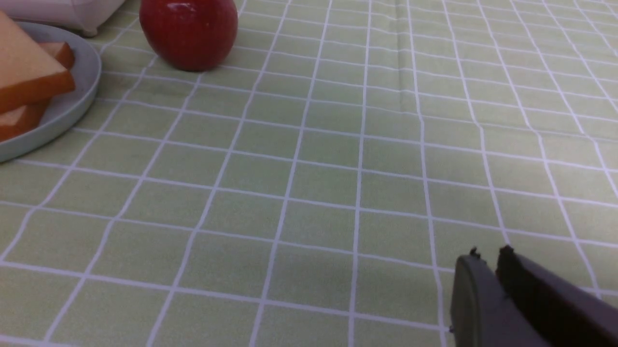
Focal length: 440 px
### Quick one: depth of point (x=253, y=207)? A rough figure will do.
28 cm.

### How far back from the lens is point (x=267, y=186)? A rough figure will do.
29 cm.

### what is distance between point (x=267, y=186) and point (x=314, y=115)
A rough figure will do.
9 cm.

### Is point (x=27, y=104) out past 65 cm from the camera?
Nope.

